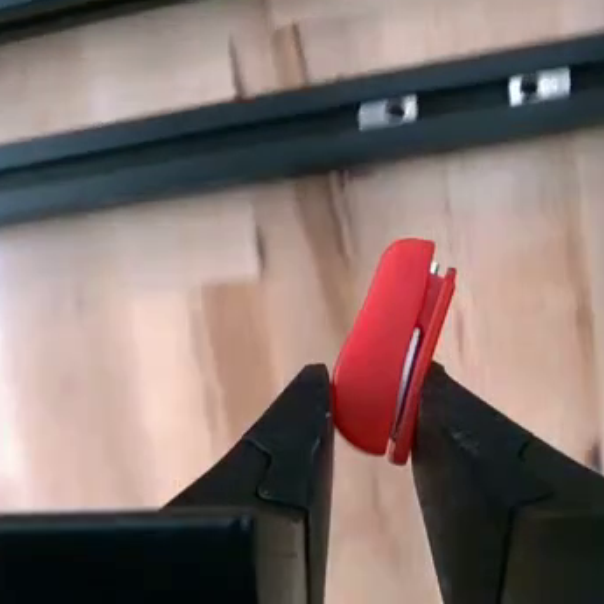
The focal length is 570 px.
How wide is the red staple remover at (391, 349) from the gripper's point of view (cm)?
1.5 centimetres
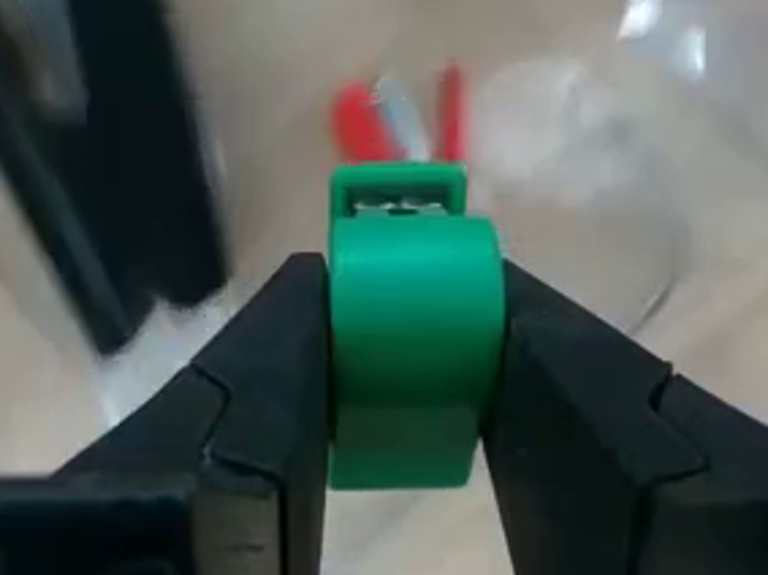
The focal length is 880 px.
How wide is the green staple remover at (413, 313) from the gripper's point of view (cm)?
1.7 centimetres
